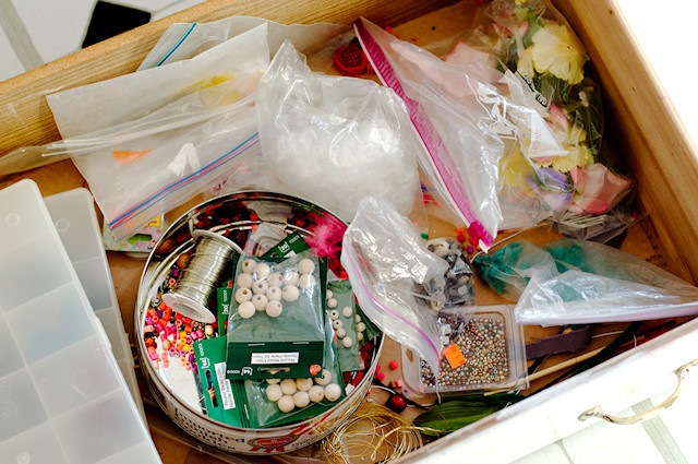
- Estimate the camera's range to the clear plastic zip bag at (471, 137). (Unit: cm)
= 74.9
- Say the depth of the green bead package at (280, 325). (Unit: cm)
= 70.2
- Less than 100 cm from the camera: is that where the round metal tin at (240, 230) is? Write 1 for yes and 0 for no.
= 1
- What is the Euclidean distance between the round metal tin at (240, 230) and the small clear bead container at (472, 354) in cm?
= 20.2
- Find the distance between the point at (155, 159) and the camera. (Unit: cm)
= 76.4
- The clear plastic zip bag at (471, 137) is how far from the green bead package at (280, 325) in cm?
= 20.3
- More than 200 cm between the camera and the small clear bead container at (472, 354)? Write 1 for yes and 0 for no.
= 0
- Measure the straight-line distance from the point at (518, 361) to the point at (125, 287). (Unit: cm)
= 30.6
